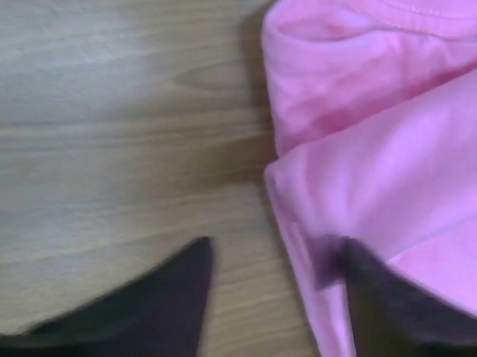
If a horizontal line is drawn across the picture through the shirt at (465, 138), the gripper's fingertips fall below it.
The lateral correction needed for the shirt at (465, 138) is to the right.
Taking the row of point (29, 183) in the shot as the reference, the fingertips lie below it.
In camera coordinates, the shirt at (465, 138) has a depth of 6.2 in.
